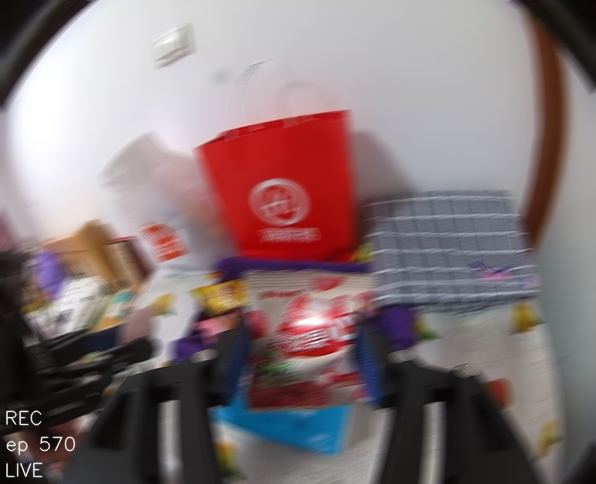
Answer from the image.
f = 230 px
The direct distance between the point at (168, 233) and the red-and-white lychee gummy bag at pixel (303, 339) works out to 413 mm.
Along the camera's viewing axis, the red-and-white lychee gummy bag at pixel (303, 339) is 100 mm out.
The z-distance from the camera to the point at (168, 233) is 403 mm.
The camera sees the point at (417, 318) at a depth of 320 mm.
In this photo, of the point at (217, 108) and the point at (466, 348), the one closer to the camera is the point at (466, 348).
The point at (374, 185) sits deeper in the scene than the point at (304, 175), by 122 mm.
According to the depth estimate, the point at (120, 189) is 300 mm from the camera.
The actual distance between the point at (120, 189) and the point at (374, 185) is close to 489 mm.
